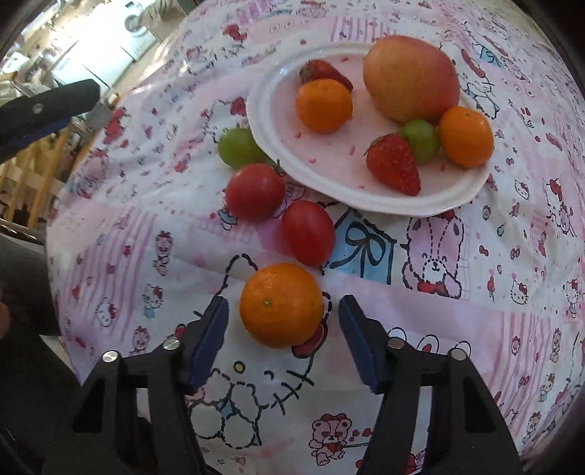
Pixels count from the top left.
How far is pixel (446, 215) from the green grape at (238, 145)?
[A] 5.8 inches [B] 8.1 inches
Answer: A
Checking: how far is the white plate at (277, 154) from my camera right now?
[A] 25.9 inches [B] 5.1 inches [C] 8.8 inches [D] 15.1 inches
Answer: B
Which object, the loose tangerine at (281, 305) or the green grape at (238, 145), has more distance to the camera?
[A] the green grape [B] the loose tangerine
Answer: A
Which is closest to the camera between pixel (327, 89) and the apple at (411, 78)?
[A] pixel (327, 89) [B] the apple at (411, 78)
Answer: B
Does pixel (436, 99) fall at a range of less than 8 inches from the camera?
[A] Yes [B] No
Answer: A
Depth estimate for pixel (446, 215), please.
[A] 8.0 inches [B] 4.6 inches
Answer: B
